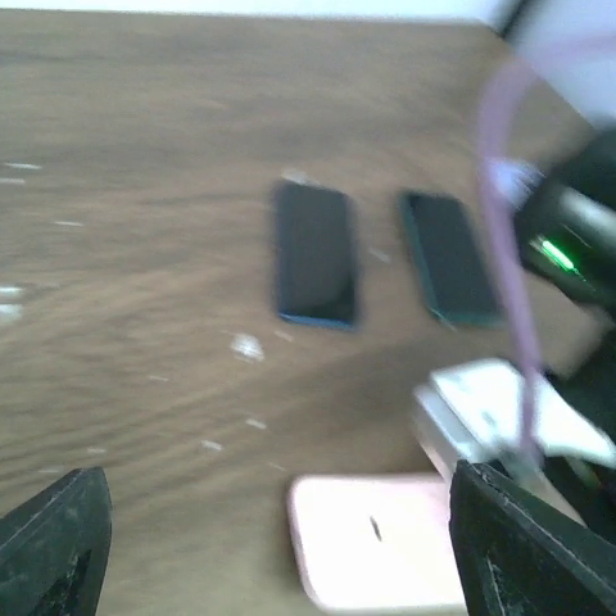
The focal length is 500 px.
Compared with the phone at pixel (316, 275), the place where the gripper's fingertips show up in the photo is lower.
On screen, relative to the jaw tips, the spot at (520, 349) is higher.
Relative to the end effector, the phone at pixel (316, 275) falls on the right.
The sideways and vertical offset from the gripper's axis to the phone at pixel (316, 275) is 3.0 centimetres to the right and 7.0 centimetres down.
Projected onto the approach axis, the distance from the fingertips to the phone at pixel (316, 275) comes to 30.5 centimetres.
